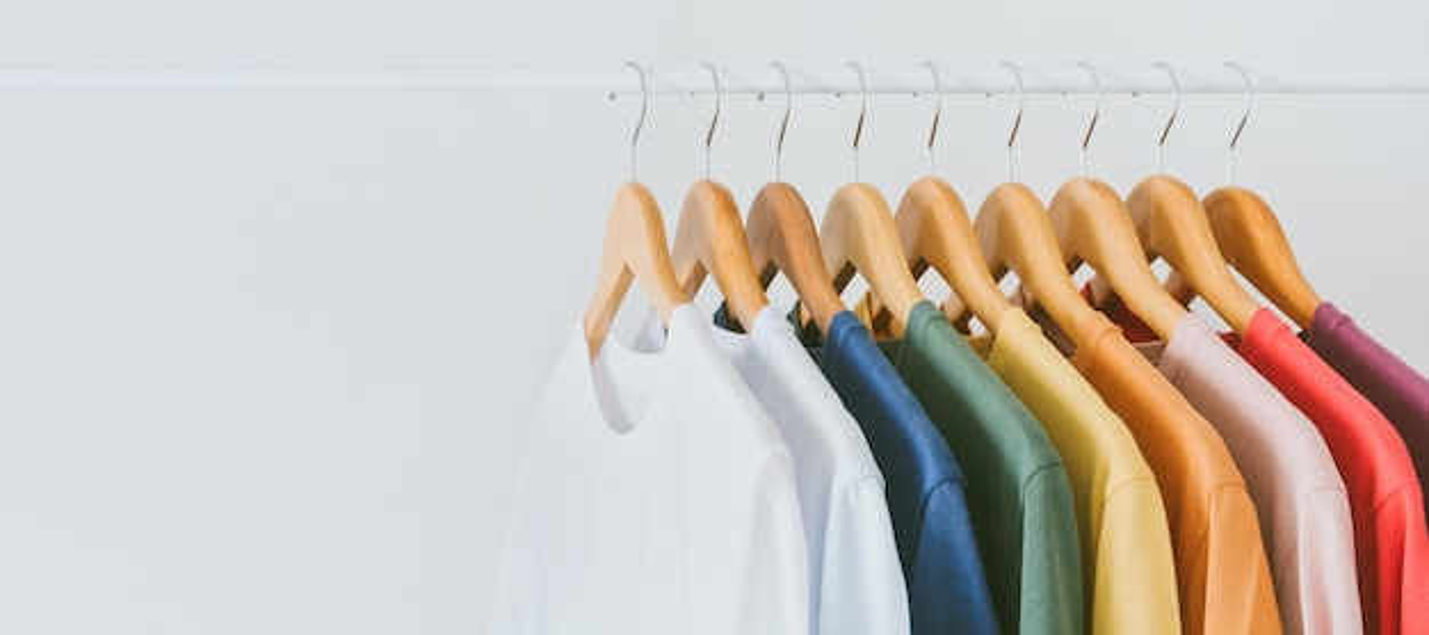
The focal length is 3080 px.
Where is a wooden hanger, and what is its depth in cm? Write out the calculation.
Location: (1028, 243)
Opposite edges: (1003, 65), (1074, 339)
Apparent size = √((1074 − 1003)² + (339 − 65)²) = 283 px
True size ≈ 21.0 cm
Depth = focal length × true size / apparent size = 3080 × 21.0 / 283 = 228.6 cm
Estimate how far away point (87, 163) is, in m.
2.85
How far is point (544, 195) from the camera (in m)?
2.94
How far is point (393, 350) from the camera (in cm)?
291.5
